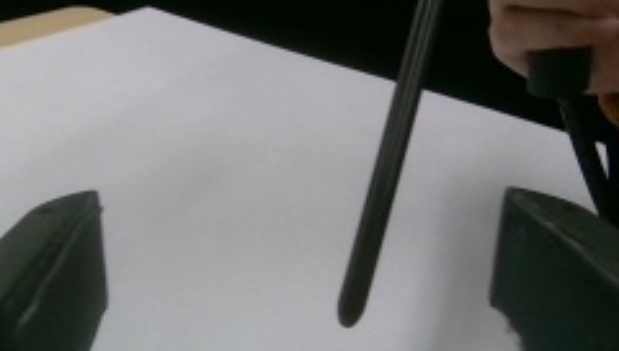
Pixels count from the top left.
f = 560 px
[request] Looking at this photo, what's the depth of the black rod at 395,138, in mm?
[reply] 132 mm
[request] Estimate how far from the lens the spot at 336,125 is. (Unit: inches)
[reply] 18.0 in
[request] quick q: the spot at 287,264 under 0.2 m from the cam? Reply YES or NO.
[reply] NO
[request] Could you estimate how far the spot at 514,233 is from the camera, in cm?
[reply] 9.7 cm
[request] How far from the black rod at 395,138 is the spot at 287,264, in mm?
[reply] 174 mm
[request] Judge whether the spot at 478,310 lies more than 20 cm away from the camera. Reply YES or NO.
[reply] YES
